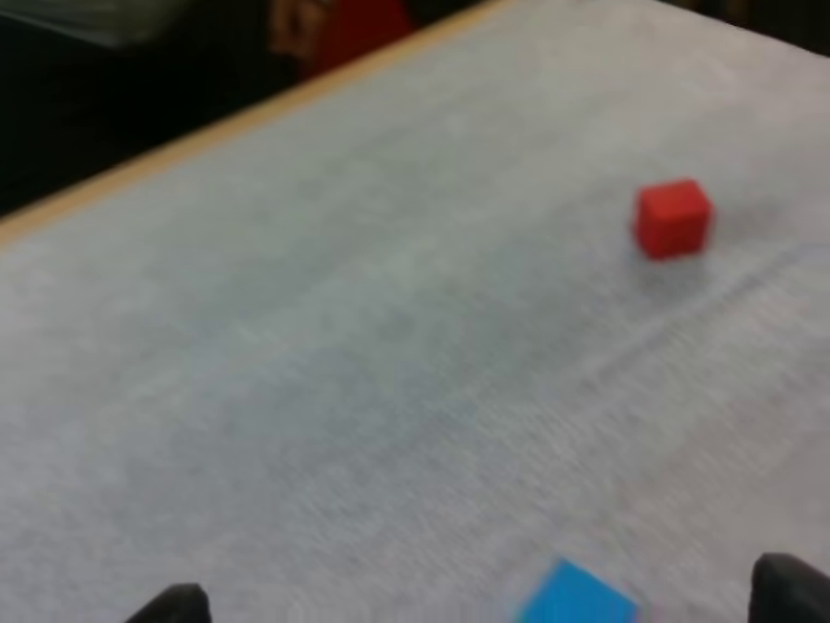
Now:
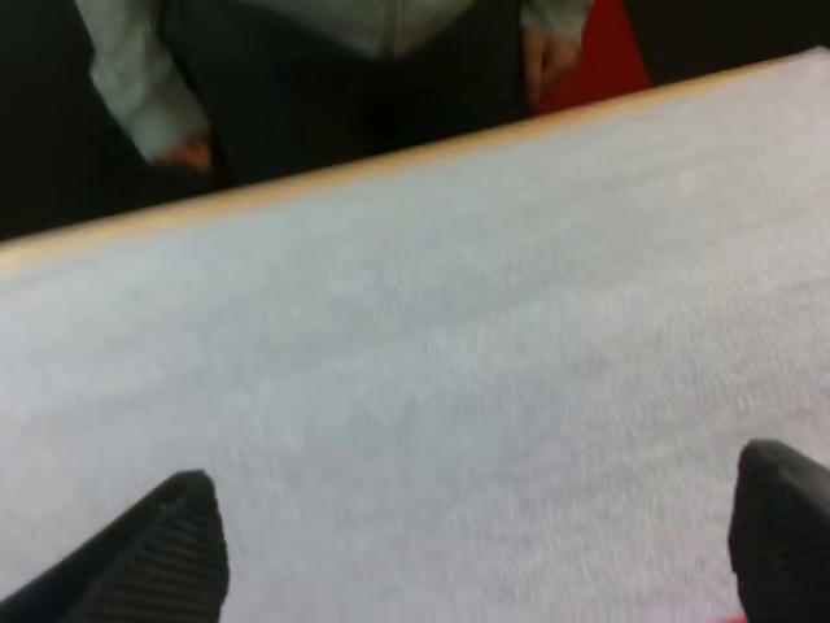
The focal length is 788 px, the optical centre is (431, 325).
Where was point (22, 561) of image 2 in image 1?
out of view
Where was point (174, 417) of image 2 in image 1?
out of view
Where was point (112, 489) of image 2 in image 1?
out of view
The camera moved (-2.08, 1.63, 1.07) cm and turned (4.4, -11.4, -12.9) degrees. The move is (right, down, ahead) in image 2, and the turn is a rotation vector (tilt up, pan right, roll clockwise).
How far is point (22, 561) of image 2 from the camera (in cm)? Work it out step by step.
In image 1: out of view, so can't triangulate
Estimated depth ≈ 35.1 cm
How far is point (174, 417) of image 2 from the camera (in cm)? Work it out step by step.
In image 1: out of view, so can't triangulate
Estimated depth ≈ 39.4 cm
